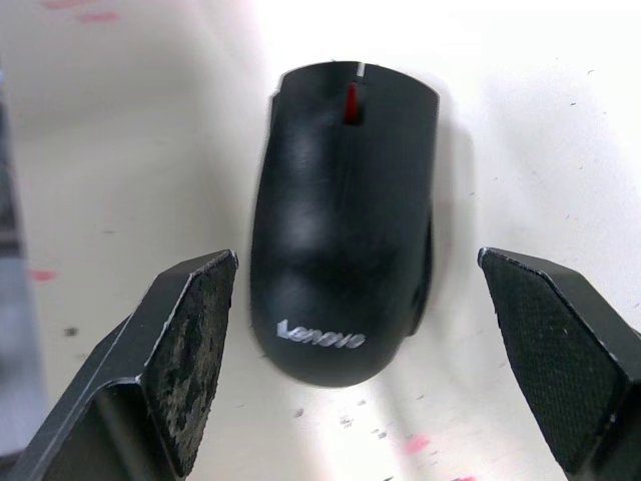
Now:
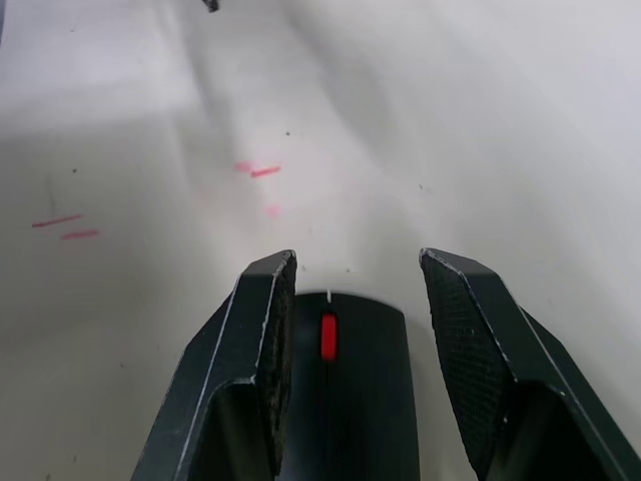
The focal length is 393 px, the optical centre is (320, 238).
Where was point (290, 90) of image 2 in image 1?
out of view
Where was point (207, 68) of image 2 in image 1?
out of view
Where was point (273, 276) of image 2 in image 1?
on the gripper
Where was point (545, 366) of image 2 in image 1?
on the gripper
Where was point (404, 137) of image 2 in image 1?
out of view
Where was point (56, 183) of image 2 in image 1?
out of view
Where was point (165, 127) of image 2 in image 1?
out of view
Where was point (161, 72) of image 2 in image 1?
out of view
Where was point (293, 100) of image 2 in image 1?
out of view
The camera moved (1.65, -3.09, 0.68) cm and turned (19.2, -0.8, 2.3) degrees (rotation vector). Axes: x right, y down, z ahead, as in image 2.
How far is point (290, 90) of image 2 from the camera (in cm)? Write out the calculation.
Same point in image 1: out of view, so can't triangulate
Estimated depth ≈ 21.3 cm
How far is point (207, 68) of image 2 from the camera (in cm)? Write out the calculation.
Same point in image 1: out of view, so can't triangulate
Estimated depth ≈ 22.1 cm
